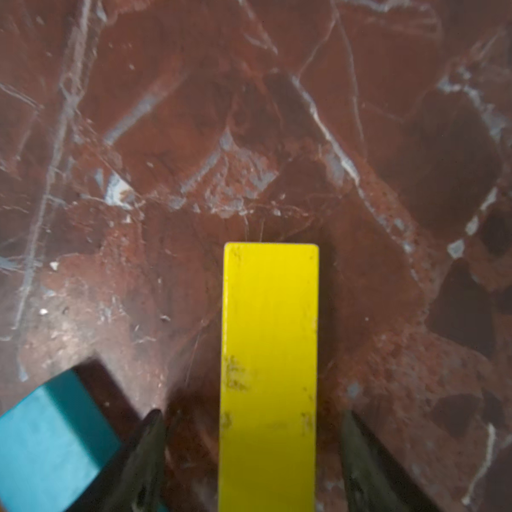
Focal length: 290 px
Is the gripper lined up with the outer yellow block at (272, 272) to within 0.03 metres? No
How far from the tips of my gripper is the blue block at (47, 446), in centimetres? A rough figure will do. 6
